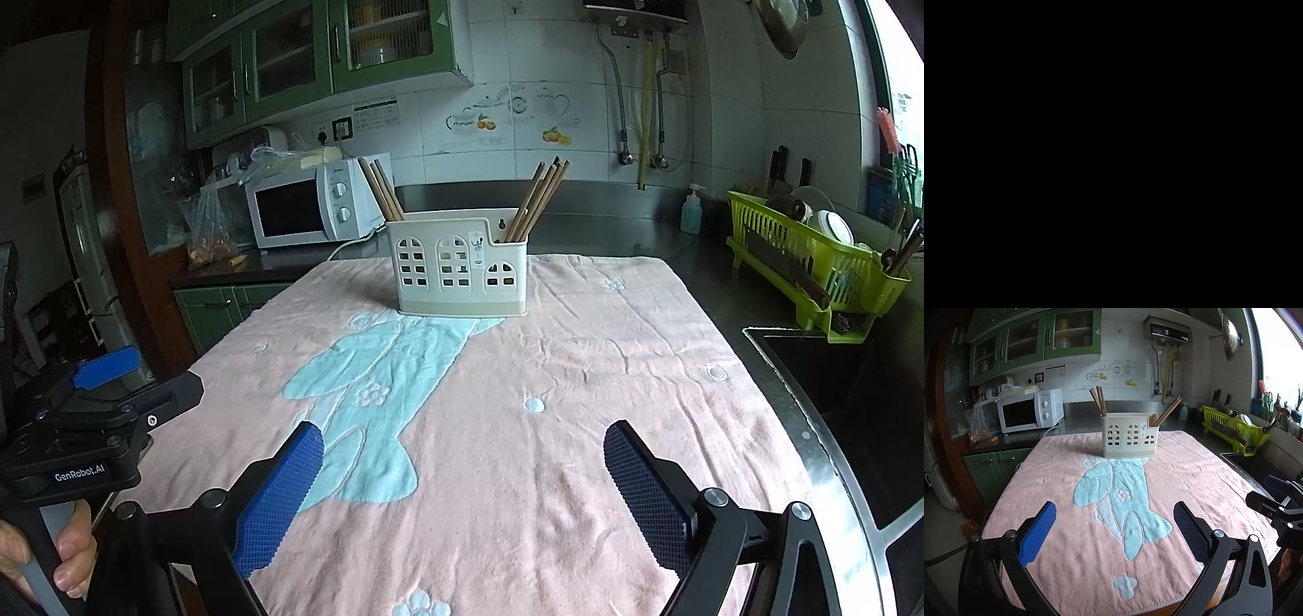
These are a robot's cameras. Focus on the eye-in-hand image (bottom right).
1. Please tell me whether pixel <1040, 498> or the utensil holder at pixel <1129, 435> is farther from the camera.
the utensil holder at pixel <1129, 435>
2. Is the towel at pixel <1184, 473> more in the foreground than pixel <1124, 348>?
yes
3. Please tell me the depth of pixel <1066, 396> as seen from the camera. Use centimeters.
110.8 cm
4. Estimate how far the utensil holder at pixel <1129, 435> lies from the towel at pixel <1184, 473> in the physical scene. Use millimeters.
215 mm
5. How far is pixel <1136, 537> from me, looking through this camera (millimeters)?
245 mm
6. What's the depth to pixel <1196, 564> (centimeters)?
17.8 cm
